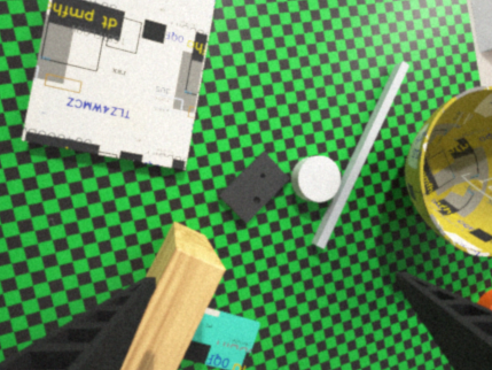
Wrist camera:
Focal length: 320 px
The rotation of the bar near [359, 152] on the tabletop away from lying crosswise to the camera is 63°.
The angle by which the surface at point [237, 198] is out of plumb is 90°.
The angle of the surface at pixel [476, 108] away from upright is 30°.
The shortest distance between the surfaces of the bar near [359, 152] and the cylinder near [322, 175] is 0.8 cm.
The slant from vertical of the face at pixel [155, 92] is 90°.
